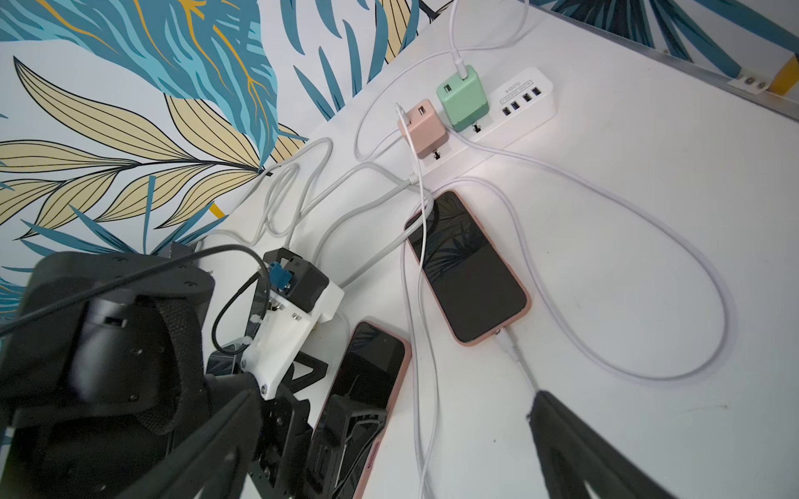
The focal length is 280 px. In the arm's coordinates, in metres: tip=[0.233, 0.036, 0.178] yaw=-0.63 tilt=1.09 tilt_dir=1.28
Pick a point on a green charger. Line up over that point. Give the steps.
Green charger: pixel (462, 101)
Where the gripper would land: (508, 415)
Gap right in the image ≈ 0.021 m (measured parallel to the ground, though from here the point appears left of the landing spot)
Gap up in the image ≈ 0.258 m
Image right, in the arm's axes = (cos(yaw), sin(yaw)) = (cos(-0.63), sin(-0.63)) = (0.808, -0.589)
Image up, in the arm's axes = (-sin(yaw), cos(yaw)) = (0.589, 0.808)
Move = gap right * image right + gap up * image up = 0.021 * (0.808, -0.589) + 0.258 * (0.589, 0.808) = (0.169, 0.196) m
Target = tip + move = (0.233, 0.036) + (0.169, 0.196) = (0.402, 0.232) m
Distance to move = sqrt(0.169^2 + 0.196^2) = 0.259 m
Lined up before moving (within 0.02 m)? 0.259 >= 0.02, so no
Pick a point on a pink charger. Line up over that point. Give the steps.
Pink charger: pixel (423, 130)
Where the gripper would land: (508, 415)
Gap right in the image ≈ -0.024 m
Gap up in the image ≈ 0.244 m
Image right, in the arm's axes = (cos(yaw), sin(yaw)) = (cos(-0.63), sin(-0.63)) = (0.808, -0.589)
Image up, in the arm's axes = (-sin(yaw), cos(yaw)) = (0.589, 0.808)
Move = gap right * image right + gap up * image up = -0.024 * (0.808, -0.589) + 0.244 * (0.589, 0.808) = (0.124, 0.211) m
Target = tip + move = (0.233, 0.036) + (0.124, 0.211) = (0.357, 0.247) m
Distance to move = sqrt(0.124^2 + 0.211^2) = 0.245 m
Lined up before moving (within 0.02 m)? 0.245 >= 0.02, so no
